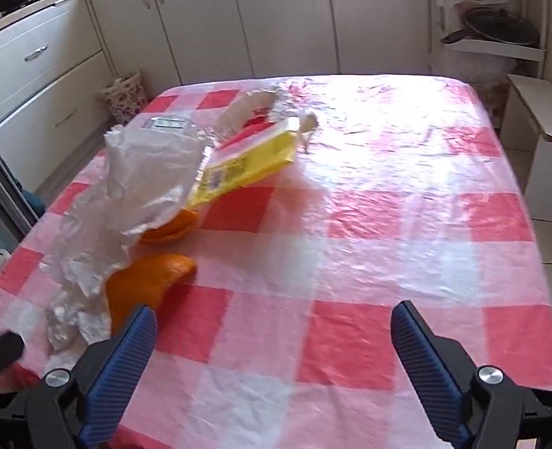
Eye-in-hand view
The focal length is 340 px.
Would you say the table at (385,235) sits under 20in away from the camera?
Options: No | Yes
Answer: Yes
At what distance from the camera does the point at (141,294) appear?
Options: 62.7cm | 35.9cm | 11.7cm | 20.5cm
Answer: 20.5cm
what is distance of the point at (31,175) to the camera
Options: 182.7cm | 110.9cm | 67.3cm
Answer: 110.9cm
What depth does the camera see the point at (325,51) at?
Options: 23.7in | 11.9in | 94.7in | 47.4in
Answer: 47.4in
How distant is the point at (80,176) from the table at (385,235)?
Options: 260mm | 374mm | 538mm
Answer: 374mm
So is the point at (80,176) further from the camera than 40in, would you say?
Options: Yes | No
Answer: No
